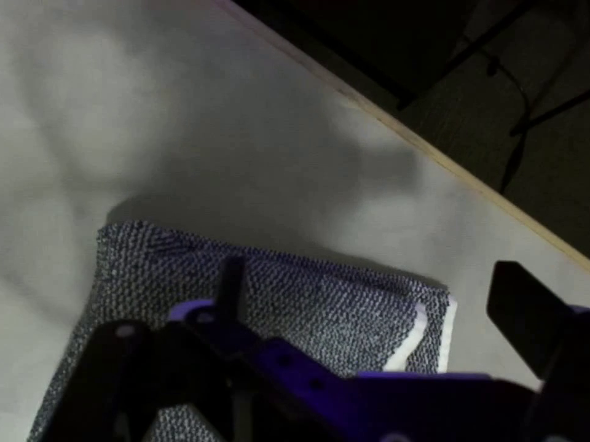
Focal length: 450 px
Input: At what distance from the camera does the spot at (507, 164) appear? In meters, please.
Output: 1.442
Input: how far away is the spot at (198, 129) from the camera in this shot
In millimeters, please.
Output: 278
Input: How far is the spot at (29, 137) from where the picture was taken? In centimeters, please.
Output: 24.9
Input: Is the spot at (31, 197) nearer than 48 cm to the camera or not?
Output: yes
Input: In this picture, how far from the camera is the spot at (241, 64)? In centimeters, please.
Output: 29.1
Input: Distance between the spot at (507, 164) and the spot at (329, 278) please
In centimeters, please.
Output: 137.6
